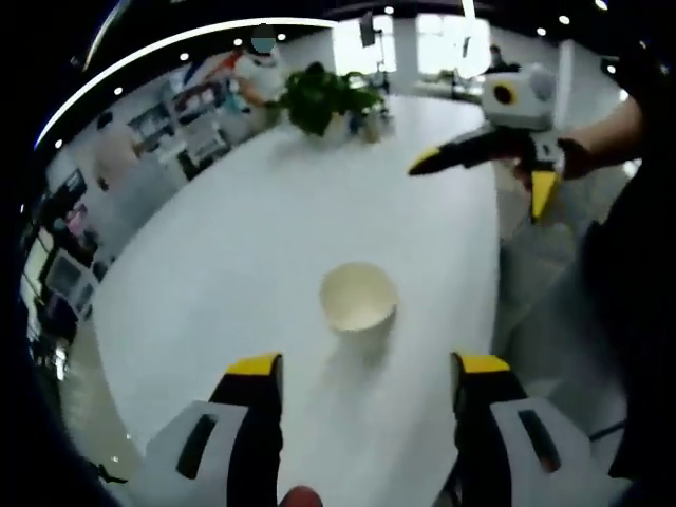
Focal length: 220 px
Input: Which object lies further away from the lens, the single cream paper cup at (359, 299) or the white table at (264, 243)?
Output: The white table
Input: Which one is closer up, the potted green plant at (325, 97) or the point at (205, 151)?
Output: The potted green plant at (325, 97)
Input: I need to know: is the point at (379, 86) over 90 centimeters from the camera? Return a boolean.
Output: True
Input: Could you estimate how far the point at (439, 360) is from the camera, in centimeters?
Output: 26 centimeters
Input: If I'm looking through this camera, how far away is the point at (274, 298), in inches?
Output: 13 inches
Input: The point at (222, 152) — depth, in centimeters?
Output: 222 centimeters
